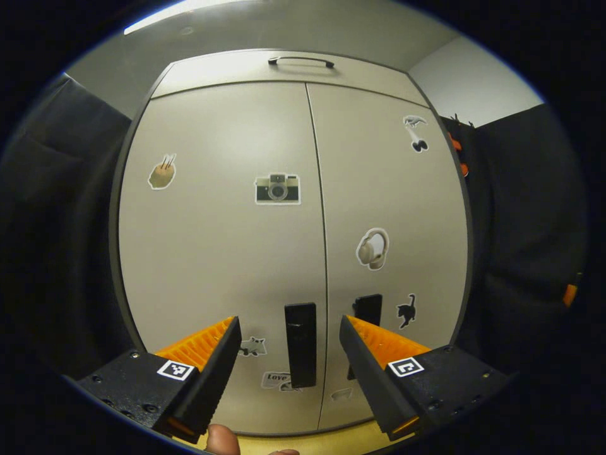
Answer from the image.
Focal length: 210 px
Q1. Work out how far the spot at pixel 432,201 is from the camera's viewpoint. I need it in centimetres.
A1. 24 centimetres.

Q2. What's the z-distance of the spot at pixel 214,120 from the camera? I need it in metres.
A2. 0.21 metres.

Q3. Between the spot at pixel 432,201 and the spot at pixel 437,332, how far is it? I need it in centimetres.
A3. 23 centimetres.

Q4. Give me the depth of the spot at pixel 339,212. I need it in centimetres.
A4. 22 centimetres.

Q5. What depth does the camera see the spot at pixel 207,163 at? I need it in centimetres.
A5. 20 centimetres.

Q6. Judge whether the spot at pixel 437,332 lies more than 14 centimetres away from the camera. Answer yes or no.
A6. Yes.

